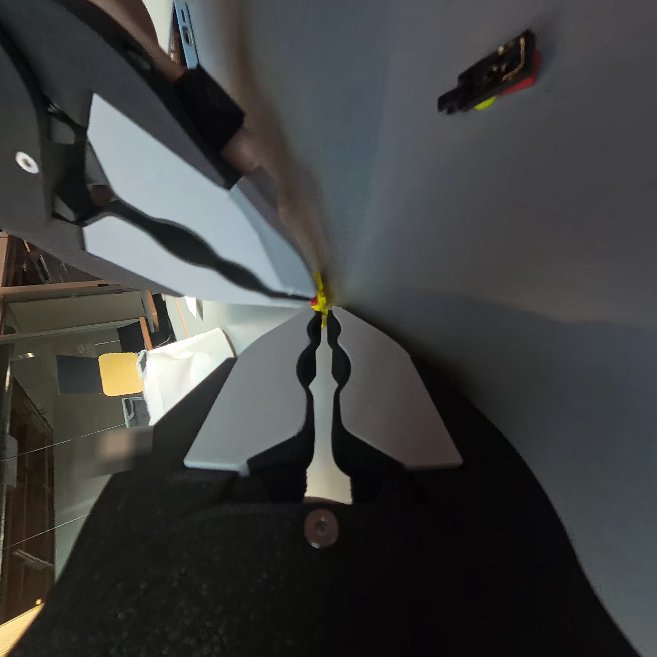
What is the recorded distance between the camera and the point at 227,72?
0.204 meters

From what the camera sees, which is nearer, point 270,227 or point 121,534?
point 121,534

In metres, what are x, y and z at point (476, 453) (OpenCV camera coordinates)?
(0.034, 0.029, 0.066)

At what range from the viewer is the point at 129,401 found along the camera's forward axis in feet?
6.669

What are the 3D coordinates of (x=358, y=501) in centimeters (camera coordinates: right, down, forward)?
(1.6, 9.3, 15.4)

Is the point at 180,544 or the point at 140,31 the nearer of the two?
the point at 180,544

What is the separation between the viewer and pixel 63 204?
0.103 meters

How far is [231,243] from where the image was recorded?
10.8 centimetres

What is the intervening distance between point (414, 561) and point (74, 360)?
8.000 feet

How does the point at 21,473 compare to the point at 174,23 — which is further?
the point at 21,473

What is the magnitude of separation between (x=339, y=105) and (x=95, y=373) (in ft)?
7.814

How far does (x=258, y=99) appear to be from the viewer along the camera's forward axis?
17.5 centimetres

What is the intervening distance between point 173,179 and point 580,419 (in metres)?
0.135

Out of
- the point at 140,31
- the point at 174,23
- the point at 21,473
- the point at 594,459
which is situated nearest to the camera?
the point at 594,459

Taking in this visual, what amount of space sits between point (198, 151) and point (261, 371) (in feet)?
0.227

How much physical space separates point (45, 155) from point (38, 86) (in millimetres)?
19

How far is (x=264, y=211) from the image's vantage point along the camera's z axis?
4.17 inches

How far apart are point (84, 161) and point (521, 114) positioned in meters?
0.143

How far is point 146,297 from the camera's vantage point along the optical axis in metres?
2.494

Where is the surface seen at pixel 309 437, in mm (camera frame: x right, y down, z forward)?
(-5, 29, 75)

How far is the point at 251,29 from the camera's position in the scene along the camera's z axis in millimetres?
166

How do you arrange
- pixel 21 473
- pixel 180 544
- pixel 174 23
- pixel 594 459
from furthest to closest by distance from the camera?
pixel 21 473
pixel 174 23
pixel 594 459
pixel 180 544

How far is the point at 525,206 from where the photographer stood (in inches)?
2.88
